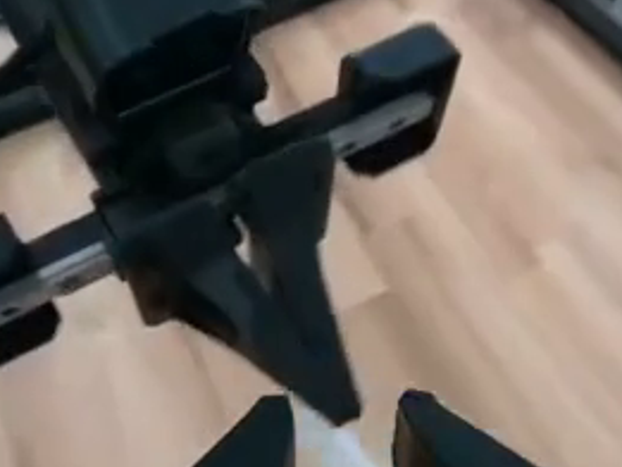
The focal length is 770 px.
Prompt: How far into the scene is point (x=613, y=248), counting from the camera?
Response: around 20.6 inches

Prompt: Work out how far point (x=203, y=375) is from the camera's viewpoint.
Response: around 19.8 inches

Prompt: Camera-to-point (x=434, y=10) range?
Response: around 27.7 inches

Prompt: dist point (x=194, y=244) to point (x=501, y=430)?
Response: around 11.5 inches

Prompt: between point (x=194, y=244) and point (x=501, y=430) which is further from camera
Response: point (x=501, y=430)

Prompt: distance camera point (x=141, y=270)
Response: around 9.1 inches

Prompt: point (x=34, y=294) further than 5 inches from cam
Response: yes

